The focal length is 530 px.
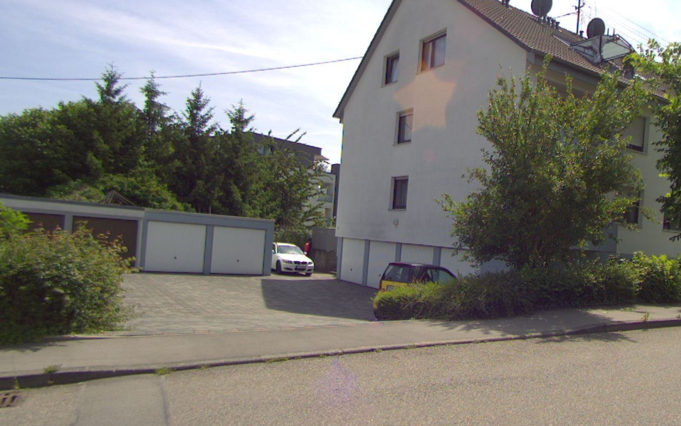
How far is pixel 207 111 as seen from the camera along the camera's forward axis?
3149 cm

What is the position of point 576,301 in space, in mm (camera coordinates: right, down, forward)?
(4584, 1649, 9861)

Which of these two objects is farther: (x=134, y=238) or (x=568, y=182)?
(x=134, y=238)

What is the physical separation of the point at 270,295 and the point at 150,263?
8243 mm

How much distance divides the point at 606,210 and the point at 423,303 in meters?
4.80

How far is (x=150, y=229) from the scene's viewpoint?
23023 millimetres

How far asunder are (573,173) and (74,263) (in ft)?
27.9

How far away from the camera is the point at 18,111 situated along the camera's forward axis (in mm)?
27657

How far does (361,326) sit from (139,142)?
23453mm

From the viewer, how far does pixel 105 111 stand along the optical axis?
27.4m

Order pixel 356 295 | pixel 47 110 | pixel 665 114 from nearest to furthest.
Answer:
pixel 665 114
pixel 356 295
pixel 47 110

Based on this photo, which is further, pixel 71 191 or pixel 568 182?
pixel 71 191

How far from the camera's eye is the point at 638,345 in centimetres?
667

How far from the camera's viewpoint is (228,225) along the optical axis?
80.2 feet

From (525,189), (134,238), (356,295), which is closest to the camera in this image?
(525,189)

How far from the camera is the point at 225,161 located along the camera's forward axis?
1267 inches

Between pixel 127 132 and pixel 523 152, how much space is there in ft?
75.9

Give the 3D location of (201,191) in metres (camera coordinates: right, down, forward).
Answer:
(-7.58, -1.14, 30.79)

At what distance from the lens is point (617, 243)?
18551 millimetres

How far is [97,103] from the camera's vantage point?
28054 mm

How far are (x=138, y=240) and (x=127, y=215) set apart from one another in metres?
1.13

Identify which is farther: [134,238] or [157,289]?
[134,238]

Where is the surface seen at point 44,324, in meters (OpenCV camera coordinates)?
(-3.61, 1.33, 6.97)
